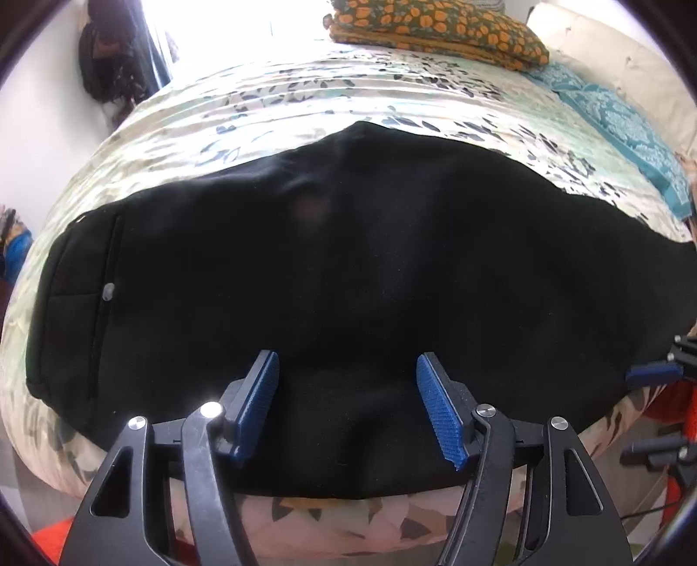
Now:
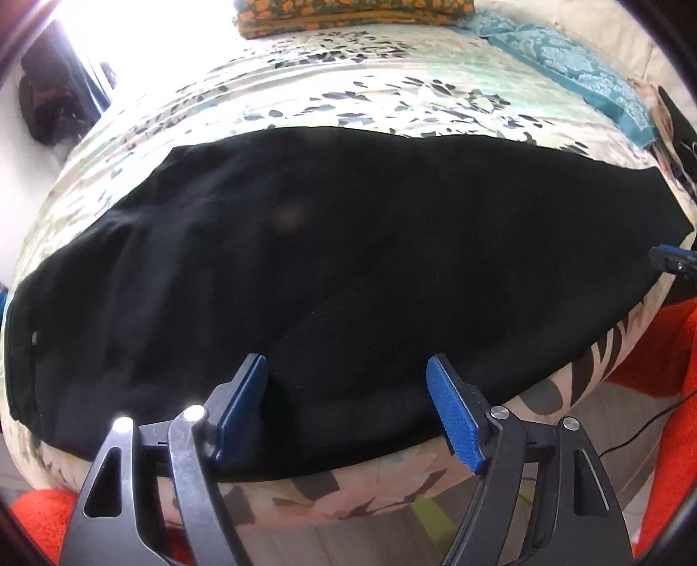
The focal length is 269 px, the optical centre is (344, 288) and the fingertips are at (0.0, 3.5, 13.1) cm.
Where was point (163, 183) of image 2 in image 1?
[348, 152]
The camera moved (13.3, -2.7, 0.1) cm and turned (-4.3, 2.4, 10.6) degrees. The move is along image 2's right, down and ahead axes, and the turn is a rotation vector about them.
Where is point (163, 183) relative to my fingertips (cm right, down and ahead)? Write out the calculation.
In image 1: (348, 152)
Lens distortion: too large to triangulate
Depth by eye ≈ 17.3 cm
Right of the camera ≈ -15.0 cm
Down from the camera ≈ -8.7 cm
From the fingertips = (right, down, depth) - fingertips = (-15.0, -8.7, 17.3) - (0.0, 3.5, 13.1) = (-15.0, -12.2, 4.2) cm
Is that point where the fingertips would close? no
